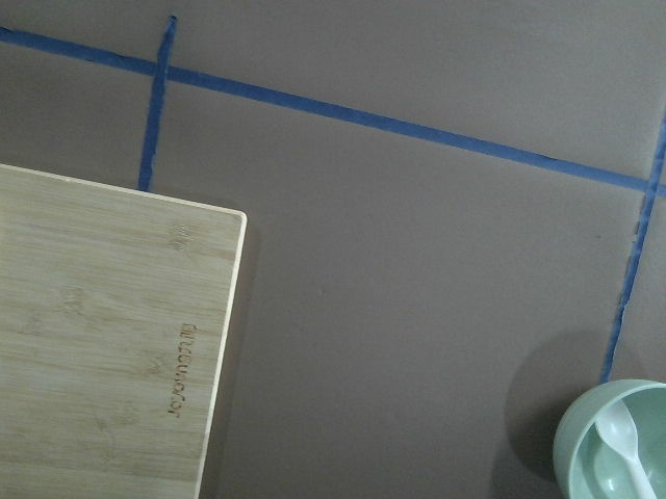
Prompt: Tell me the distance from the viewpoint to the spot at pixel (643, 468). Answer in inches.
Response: 16.3

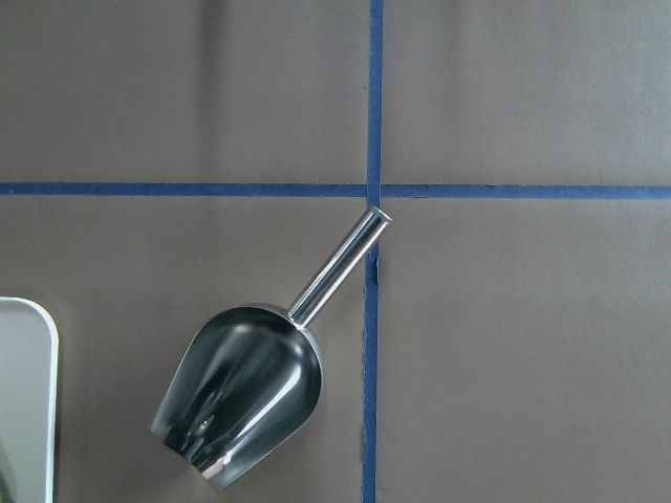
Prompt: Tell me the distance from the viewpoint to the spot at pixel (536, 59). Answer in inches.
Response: 14.6

